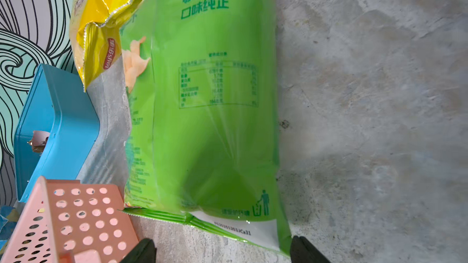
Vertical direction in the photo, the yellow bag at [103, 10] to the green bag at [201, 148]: down.
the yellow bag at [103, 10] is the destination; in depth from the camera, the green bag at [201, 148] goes farther
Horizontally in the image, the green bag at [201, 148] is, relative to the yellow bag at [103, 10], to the right.
